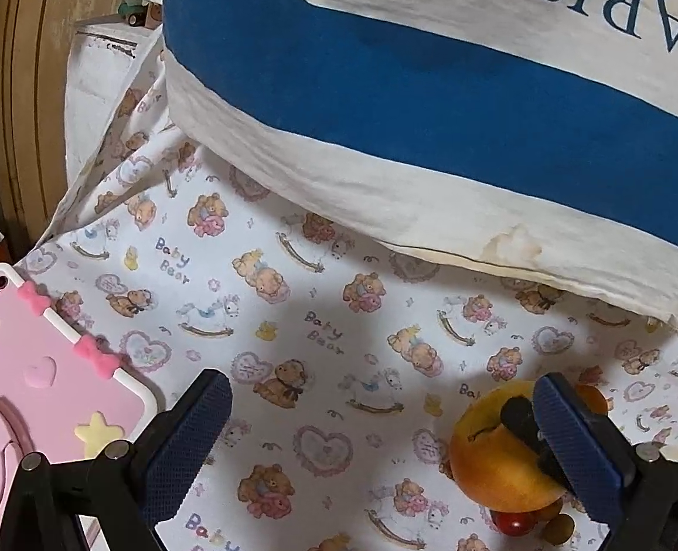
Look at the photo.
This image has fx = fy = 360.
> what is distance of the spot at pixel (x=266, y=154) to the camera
Its depth is about 14.5 centimetres.
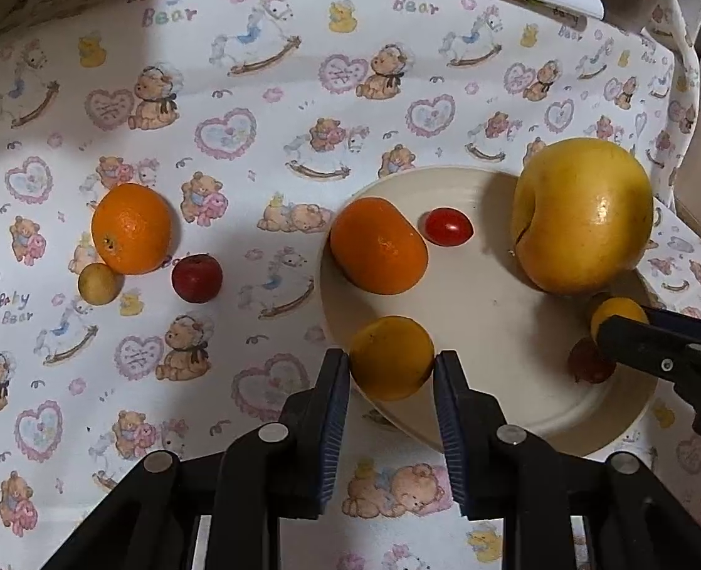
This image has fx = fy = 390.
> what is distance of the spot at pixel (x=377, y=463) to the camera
Its depth is about 15.1 centimetres.
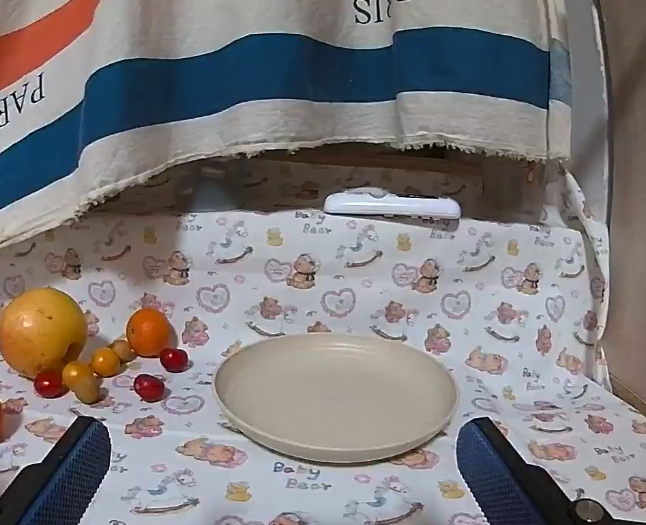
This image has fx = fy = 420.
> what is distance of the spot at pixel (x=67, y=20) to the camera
Its depth is about 32.6 centimetres.
